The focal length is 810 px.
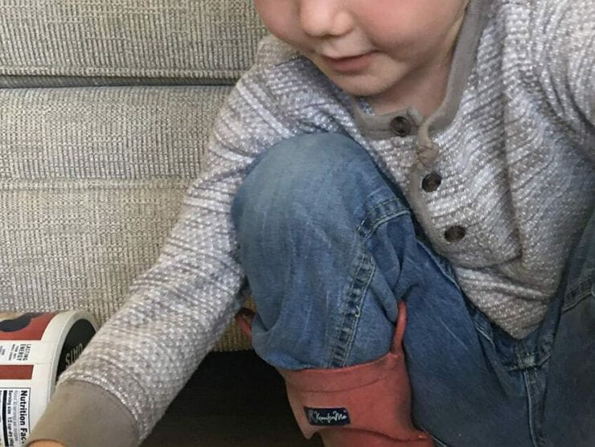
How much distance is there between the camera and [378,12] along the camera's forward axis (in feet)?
1.65

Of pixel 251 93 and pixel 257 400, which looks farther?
pixel 257 400

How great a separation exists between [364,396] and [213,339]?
0.13 m

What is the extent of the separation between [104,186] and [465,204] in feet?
1.40

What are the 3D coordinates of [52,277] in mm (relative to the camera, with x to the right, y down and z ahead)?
(-263, 58, 872)

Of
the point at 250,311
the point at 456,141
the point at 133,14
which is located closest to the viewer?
the point at 456,141

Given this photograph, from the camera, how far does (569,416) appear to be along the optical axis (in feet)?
1.97

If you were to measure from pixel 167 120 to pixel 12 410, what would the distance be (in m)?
0.32

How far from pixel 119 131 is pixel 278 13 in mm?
357

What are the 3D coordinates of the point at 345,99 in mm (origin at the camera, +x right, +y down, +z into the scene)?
(37, -95, 621)

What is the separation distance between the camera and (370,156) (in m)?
0.62

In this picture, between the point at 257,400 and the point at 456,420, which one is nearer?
the point at 456,420

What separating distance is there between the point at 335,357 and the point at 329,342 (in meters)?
0.01

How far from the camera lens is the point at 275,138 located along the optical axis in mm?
641

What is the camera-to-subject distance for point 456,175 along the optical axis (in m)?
0.58

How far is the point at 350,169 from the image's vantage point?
590 millimetres

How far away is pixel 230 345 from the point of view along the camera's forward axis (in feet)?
2.86

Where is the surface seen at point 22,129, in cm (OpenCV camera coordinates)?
(-29, -10, 86)

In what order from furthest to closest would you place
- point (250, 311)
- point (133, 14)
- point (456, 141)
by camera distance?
point (133, 14) → point (250, 311) → point (456, 141)

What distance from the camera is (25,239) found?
87 cm

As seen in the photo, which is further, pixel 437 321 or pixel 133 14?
pixel 133 14

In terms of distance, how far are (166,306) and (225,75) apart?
1.09 ft

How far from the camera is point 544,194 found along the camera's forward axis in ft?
1.92
